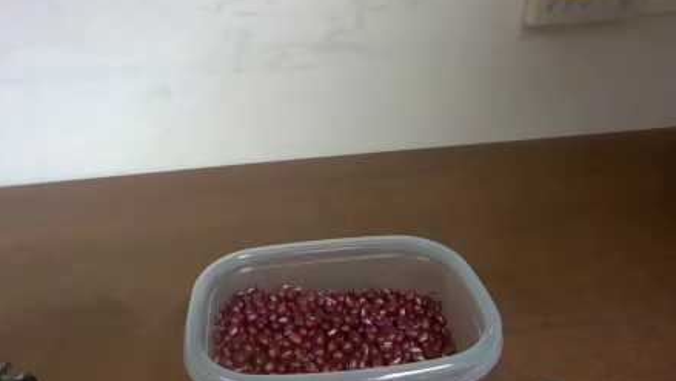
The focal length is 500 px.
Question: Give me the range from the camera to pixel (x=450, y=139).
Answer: 66.1 centimetres.

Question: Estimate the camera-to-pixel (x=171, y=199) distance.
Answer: 53.9 centimetres.

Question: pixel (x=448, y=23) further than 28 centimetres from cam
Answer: Yes.

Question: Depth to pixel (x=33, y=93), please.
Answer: 54.1 centimetres.

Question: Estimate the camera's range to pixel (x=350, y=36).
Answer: 58.2 centimetres.

